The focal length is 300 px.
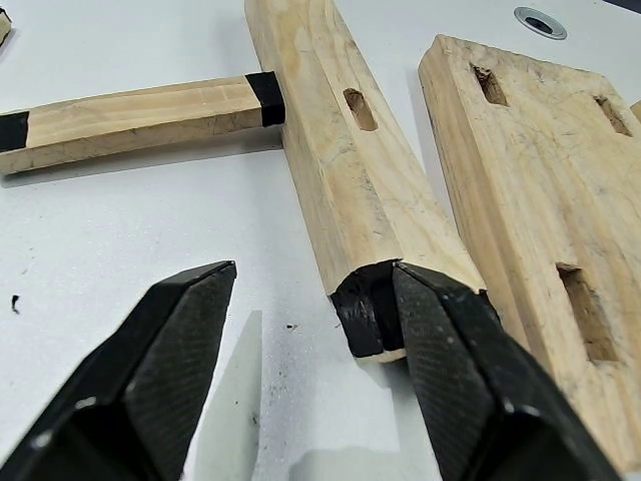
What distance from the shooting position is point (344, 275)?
0.363 ft

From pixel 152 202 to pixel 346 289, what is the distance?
3.62 inches

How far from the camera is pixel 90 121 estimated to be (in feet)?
0.417

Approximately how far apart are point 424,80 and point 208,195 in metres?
0.165

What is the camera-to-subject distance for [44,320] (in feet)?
0.347

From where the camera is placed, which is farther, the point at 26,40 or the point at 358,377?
the point at 26,40

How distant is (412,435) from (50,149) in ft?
0.589

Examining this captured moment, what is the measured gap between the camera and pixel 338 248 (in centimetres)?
11.3

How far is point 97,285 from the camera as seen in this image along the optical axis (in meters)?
0.114

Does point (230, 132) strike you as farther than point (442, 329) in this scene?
Yes

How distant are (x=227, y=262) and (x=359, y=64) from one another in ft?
0.433

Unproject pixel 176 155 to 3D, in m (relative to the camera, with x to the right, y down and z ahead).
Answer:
(-0.069, -0.048, 0.145)

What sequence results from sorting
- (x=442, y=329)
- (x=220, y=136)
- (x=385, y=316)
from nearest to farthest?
1. (x=442, y=329)
2. (x=385, y=316)
3. (x=220, y=136)

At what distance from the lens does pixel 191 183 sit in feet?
0.459

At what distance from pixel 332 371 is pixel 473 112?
15.1cm

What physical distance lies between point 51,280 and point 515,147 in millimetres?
214

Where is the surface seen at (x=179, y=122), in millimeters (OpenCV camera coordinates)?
(-63, -60, 135)

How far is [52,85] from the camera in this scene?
153mm

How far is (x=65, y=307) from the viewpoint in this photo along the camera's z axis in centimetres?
10.9

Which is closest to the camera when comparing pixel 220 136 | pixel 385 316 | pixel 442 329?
pixel 442 329

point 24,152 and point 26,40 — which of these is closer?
point 24,152

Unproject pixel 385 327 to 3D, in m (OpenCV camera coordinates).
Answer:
(0.023, 0.025, 0.107)

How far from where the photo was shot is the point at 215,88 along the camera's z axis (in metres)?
0.146
